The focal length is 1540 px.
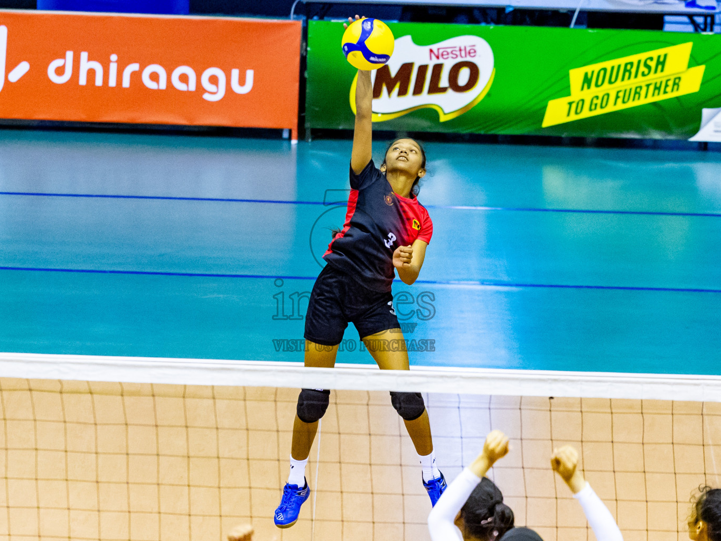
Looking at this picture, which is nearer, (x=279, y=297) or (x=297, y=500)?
(x=297, y=500)

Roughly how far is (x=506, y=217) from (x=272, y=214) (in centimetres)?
260

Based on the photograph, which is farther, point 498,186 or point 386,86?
point 386,86

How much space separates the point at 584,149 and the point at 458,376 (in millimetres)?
20165

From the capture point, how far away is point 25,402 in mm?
8679

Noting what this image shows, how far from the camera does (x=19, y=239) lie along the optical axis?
14635mm

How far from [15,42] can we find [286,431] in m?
16.7

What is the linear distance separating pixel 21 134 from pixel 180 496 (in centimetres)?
1807

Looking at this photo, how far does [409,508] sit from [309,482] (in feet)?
1.83

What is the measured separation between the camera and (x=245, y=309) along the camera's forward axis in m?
11.9

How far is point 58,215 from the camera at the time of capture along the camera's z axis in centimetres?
1621

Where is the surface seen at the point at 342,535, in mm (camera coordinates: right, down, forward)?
(-85, 1220, 7074)

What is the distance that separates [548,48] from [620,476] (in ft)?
56.1

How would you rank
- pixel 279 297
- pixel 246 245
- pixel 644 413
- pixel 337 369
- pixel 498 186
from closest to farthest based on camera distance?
pixel 337 369 < pixel 644 413 < pixel 279 297 < pixel 246 245 < pixel 498 186

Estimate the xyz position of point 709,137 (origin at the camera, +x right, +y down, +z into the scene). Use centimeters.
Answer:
(564, -215, 2487)

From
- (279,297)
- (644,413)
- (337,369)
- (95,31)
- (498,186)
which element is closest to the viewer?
(337,369)

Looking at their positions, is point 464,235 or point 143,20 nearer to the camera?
point 464,235

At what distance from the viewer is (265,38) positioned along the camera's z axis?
24134 mm

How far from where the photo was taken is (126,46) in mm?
24078

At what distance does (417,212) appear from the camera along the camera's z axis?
761 cm

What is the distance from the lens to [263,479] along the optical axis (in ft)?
25.6

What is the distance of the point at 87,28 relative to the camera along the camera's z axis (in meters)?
23.9

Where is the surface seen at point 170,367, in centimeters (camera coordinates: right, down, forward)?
(-74, 38, 596)
